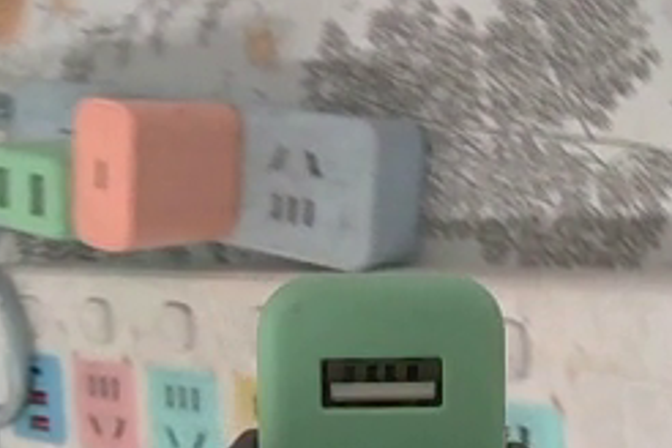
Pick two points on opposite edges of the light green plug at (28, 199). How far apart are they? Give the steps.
Actual size ≈ 2.7 cm
Edges: (28, 143), (28, 233)
Apparent size = 233 − 143 = 90 px
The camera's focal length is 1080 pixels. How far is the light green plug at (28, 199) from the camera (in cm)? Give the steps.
Distance = focal length × actual size ÷ apparent size = 1080 × 2.7 ÷ 90 = 32.4 cm
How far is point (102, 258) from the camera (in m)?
0.42
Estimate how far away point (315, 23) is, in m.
0.34
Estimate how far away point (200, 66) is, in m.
0.37
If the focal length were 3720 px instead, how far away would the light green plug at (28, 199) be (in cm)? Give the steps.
Distance = focal length × actual size ÷ apparent size = 3720 × 2.7 ÷ 90 = 111.6 cm
